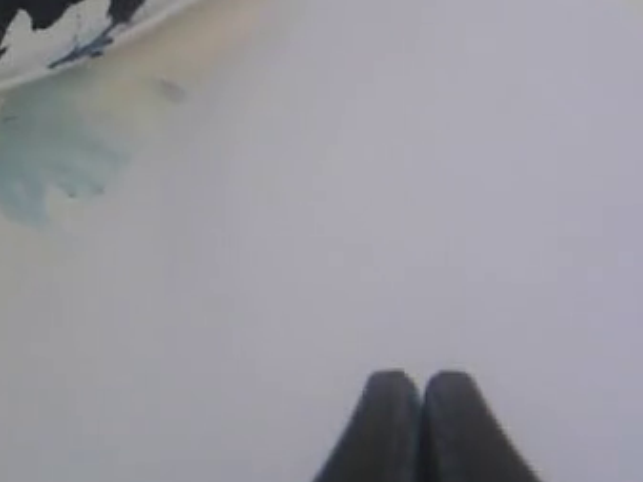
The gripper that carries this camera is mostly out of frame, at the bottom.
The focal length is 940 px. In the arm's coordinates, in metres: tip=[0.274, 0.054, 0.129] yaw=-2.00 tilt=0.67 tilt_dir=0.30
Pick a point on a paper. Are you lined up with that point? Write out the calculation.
Paper: at (558, 143)
Spot straight below the gripper: (624, 393)
Gap right in the picture ≈ -0.016 m
Gap up in the picture ≈ 0.061 m
Picture right, in the arm's axes = (cos(yaw), sin(yaw)) = (cos(-2.00), sin(-2.00)) = (-0.416, -0.909)
Picture up, in the arm's axes = (-sin(yaw), cos(yaw)) = (0.909, -0.416)
Move = gap right × picture right + gap up × picture up = -0.016 × (-0.416, -0.909) + 0.061 × (0.909, -0.416) = (0.062, -0.011) m
Target = tip + move = (0.274, 0.054) + (0.062, -0.011) = (0.336, 0.043) m
Distance to move = √(0.062² + (-0.011)²) = 0.063 m
Lined up (within 0.02 m)? 0.063 ≥ 0.02, so no
